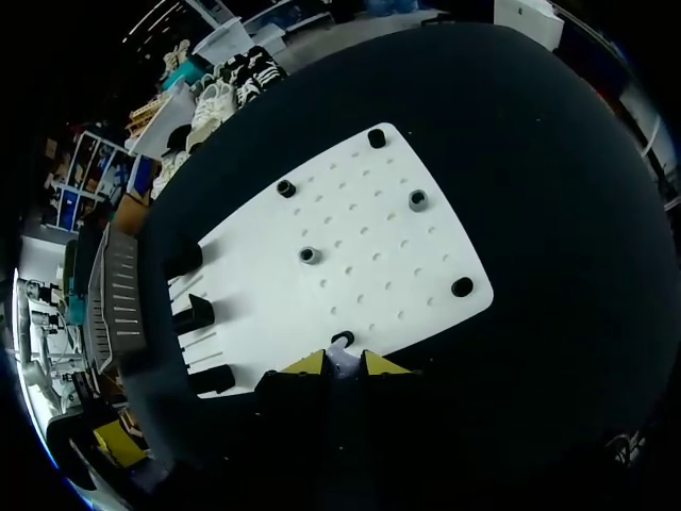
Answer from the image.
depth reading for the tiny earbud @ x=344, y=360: 11.4 cm
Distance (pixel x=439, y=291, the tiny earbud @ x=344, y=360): 7.0 cm
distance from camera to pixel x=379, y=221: 14.6 cm
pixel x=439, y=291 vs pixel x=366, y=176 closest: Pixel x=439, y=291
